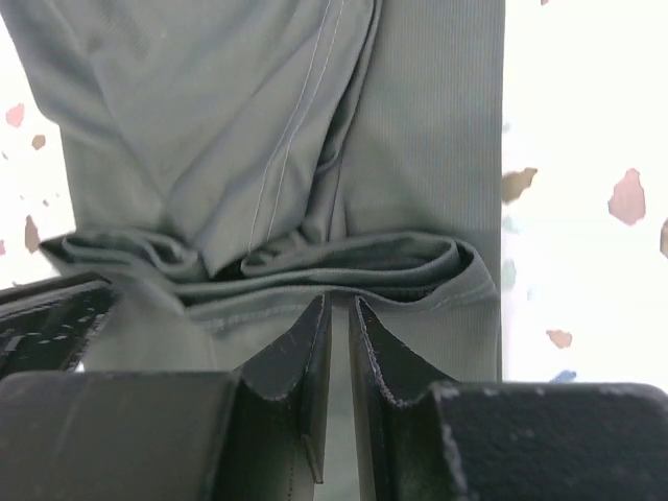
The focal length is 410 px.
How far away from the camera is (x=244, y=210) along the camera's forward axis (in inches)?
6.69

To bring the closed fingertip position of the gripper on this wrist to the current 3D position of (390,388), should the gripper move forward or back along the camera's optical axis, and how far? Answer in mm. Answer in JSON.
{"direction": "back", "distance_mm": 81}

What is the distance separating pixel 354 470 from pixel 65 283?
16.4 cm

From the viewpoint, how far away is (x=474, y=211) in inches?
6.09

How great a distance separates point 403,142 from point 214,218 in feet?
0.283

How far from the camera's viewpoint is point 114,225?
0.214m

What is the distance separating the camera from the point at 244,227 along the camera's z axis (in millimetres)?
171

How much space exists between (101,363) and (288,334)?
189mm

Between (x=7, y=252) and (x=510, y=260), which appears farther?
(x=7, y=252)

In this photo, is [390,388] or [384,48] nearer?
[390,388]

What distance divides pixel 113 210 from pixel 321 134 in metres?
0.128

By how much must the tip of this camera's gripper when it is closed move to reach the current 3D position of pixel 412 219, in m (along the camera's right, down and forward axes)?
(0.029, -0.033, 0.014)

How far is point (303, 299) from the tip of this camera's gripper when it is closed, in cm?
3.7

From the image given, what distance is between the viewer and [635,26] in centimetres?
13.4

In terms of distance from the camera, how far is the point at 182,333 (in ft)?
0.736

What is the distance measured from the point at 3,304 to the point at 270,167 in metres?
0.113

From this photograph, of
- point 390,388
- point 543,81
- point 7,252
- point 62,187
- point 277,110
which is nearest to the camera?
point 390,388

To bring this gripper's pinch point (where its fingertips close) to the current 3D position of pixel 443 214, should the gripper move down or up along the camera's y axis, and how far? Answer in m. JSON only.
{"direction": "up", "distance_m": 0.034}

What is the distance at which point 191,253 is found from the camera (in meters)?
0.191

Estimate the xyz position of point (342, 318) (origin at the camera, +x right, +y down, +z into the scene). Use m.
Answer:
(0.000, 0.027, 0.183)

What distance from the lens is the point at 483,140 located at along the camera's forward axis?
0.499 ft

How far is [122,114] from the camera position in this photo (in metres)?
0.193

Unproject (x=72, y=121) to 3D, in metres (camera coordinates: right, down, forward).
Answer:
(-0.135, -0.068, 0.203)

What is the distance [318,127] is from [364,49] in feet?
0.111

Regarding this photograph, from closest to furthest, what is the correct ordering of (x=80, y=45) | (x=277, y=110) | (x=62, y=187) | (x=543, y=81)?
1. (x=543, y=81)
2. (x=277, y=110)
3. (x=80, y=45)
4. (x=62, y=187)

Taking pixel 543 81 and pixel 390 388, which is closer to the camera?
pixel 390 388

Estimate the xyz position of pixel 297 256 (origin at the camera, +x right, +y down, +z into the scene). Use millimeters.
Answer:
(-19, 0, 178)
